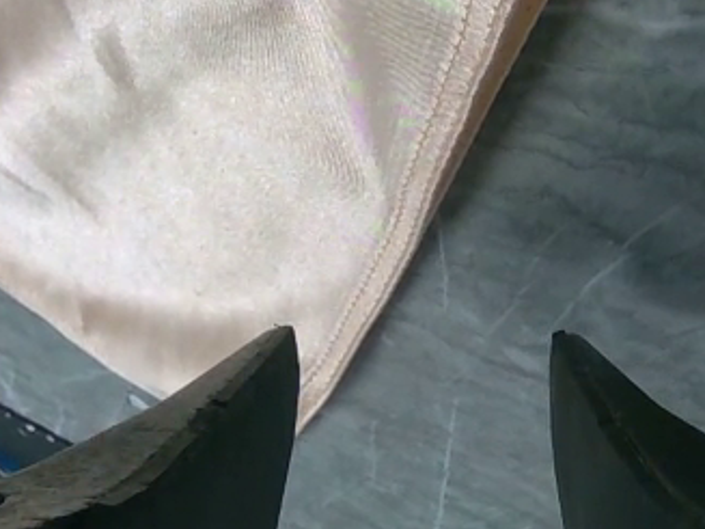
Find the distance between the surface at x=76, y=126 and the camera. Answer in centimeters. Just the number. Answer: 21.0
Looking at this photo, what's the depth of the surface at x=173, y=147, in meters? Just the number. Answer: 0.196
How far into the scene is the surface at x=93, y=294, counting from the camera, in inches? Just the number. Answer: 10.5
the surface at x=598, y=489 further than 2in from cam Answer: Yes.
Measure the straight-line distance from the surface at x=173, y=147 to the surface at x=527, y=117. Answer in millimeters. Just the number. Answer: 89
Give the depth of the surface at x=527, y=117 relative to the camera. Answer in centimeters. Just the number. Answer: 14.0
